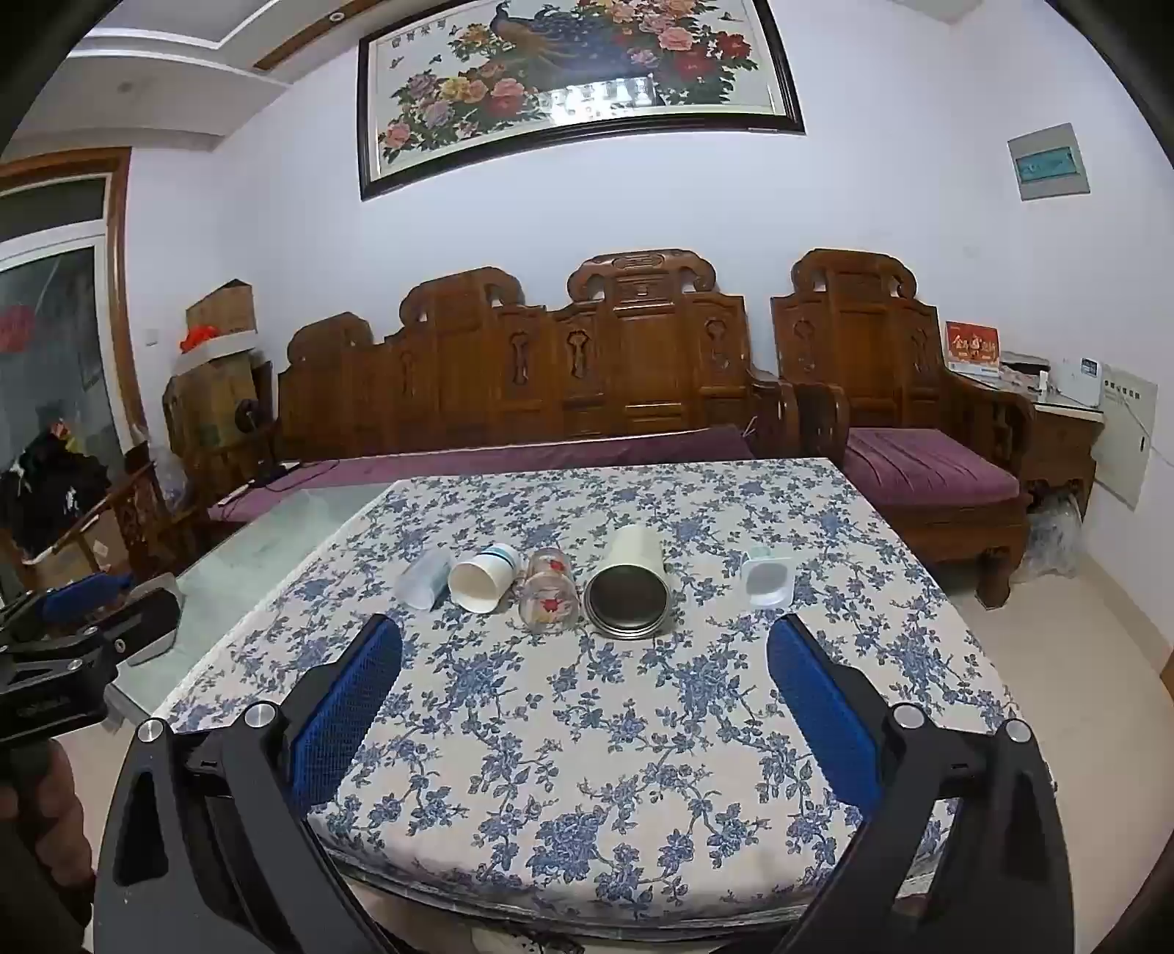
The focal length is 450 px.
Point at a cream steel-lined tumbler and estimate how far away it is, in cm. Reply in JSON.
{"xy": [630, 585], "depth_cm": 48.5}
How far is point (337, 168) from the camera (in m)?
1.454
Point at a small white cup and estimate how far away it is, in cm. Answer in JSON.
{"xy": [767, 579], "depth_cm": 47.1}
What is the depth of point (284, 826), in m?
0.041
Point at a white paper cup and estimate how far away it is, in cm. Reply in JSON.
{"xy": [483, 577], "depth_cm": 52.3}
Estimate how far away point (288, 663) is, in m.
0.455
